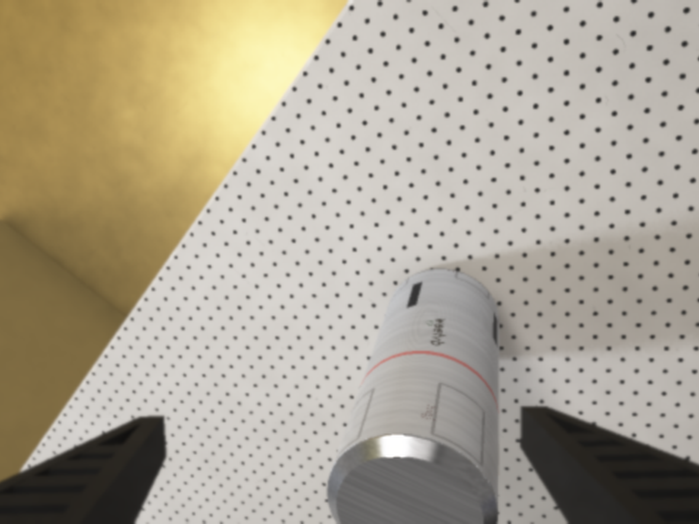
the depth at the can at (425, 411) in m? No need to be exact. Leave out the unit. 0.21
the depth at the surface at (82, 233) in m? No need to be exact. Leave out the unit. 1.36
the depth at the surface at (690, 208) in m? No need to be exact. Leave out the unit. 0.28
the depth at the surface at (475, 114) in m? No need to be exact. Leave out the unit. 0.28
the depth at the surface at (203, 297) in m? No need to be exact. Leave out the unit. 0.35
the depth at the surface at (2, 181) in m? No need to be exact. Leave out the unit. 1.35
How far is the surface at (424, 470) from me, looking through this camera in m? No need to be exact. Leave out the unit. 0.19
